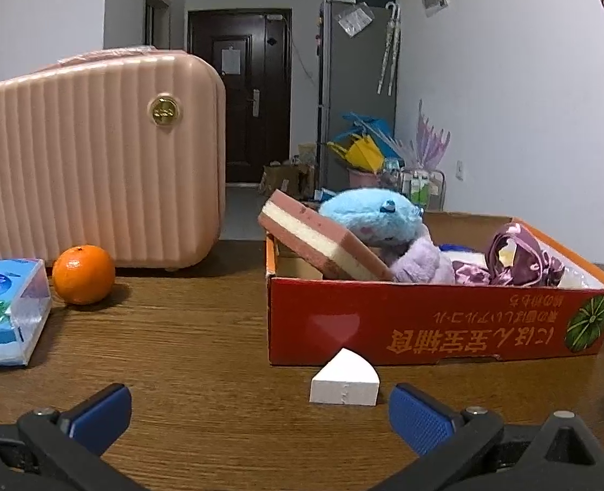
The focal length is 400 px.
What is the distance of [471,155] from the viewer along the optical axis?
1.694 meters

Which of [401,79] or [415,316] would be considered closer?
[415,316]

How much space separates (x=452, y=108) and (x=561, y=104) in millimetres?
898

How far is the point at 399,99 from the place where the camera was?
2.796 m

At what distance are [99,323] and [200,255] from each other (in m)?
0.137

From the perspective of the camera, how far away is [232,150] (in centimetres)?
469.7

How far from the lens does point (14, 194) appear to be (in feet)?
1.221

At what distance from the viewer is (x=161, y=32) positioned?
3.459 meters

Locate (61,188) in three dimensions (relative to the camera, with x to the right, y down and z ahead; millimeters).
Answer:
(-255, -67, 377)

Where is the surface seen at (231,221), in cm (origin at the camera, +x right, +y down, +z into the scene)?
(-59.4, -21.0, 339.5)

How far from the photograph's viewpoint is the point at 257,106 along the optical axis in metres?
4.552

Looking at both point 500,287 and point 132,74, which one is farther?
point 132,74

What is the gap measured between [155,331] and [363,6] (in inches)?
119.07

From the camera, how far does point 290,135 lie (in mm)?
4699

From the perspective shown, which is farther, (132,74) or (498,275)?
(132,74)

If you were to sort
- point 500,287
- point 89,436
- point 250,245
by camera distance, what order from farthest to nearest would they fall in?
point 250,245, point 500,287, point 89,436

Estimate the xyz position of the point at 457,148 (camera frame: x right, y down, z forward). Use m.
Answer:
(0.762, -0.483, 1.848)

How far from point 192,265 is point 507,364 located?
12.95 inches

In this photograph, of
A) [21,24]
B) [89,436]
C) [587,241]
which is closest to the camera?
[89,436]

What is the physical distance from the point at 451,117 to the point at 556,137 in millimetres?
900

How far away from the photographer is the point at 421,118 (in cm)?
233.4

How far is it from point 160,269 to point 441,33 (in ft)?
6.999

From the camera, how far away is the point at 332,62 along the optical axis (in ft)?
9.073
